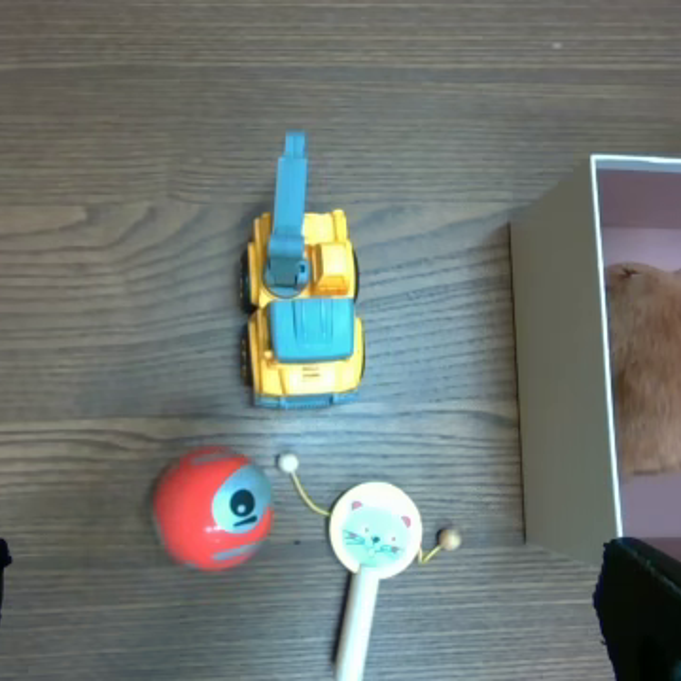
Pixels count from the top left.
### In this wrist-cam shot, is the cat-face rattle seen at (x=373, y=517) right of the fingers?
Yep.

### In this wrist-cam shot, is the red ball seen at (x=214, y=488) right of the fingers?
Nope.

### what's the forward distance to the red ball seen at (x=214, y=488) from the fingertips along the gripper's axis
A rough figure will do. Use a full sentence.
Along the tool axis, the red ball seen at (x=214, y=488) sits beyond the tool tip by 151 millimeters.

### How far is the yellow toy truck seen at (x=297, y=282) from the end of the gripper fingers? A rough figure will do. Use a full sentence.
The yellow toy truck seen at (x=297, y=282) sits 201 millimeters from the gripper's fingertips.

